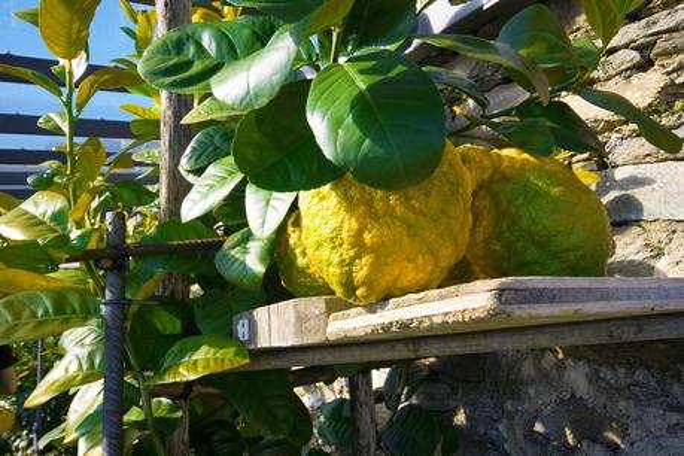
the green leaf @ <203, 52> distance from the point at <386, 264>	23.9 centimeters
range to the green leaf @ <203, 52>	80.9 centimeters
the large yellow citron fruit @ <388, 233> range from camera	70.9 centimeters
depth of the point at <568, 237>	76.0 centimeters
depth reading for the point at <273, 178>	74.3 centimeters
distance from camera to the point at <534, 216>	76.1 centimeters
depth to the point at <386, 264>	70.6 centimeters
